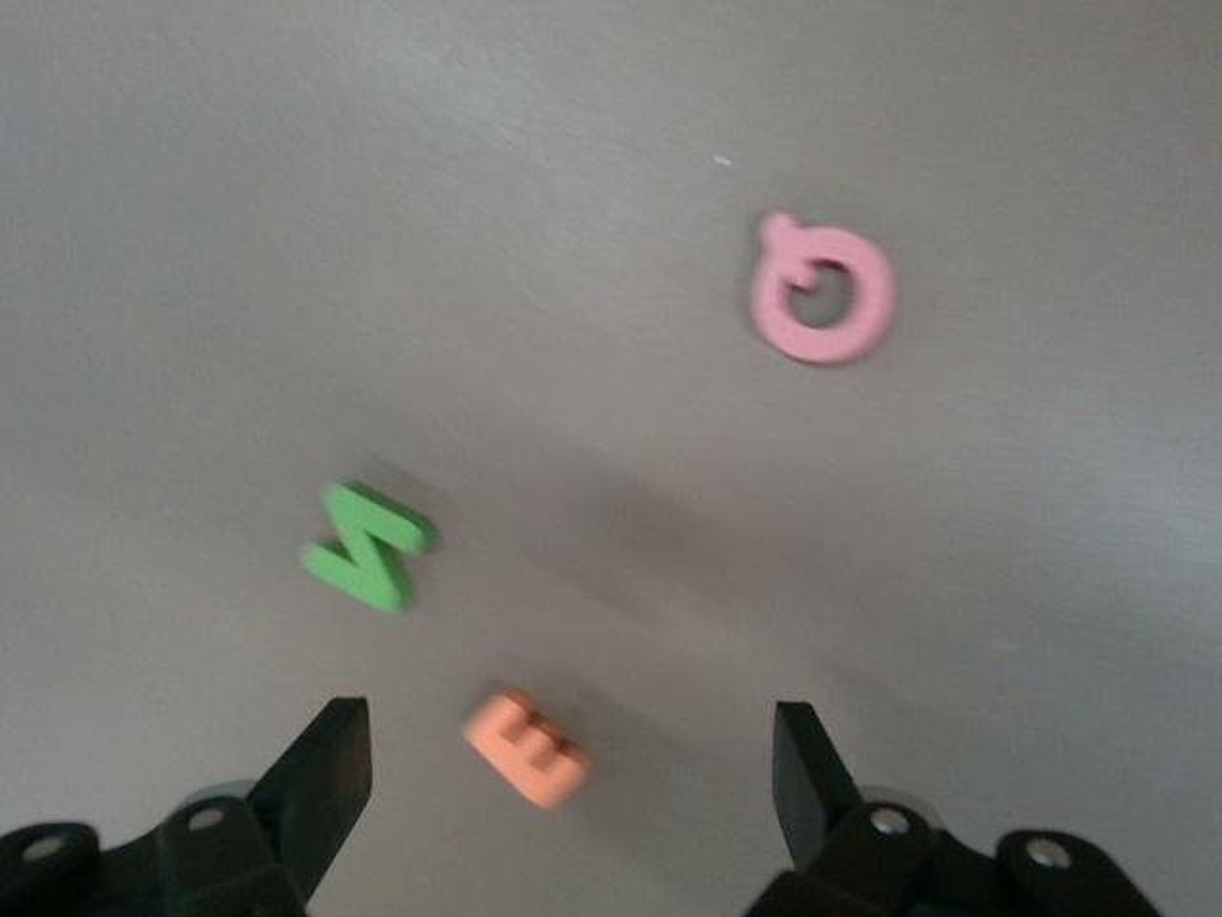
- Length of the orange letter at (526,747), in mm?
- 37 millimeters.
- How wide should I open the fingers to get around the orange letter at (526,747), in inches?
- 0.9 inches.
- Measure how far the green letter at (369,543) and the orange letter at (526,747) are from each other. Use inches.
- 3.0 inches.
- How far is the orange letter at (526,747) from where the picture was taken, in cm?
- 21.8 centimeters.
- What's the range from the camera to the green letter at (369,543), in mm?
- 216 millimeters.
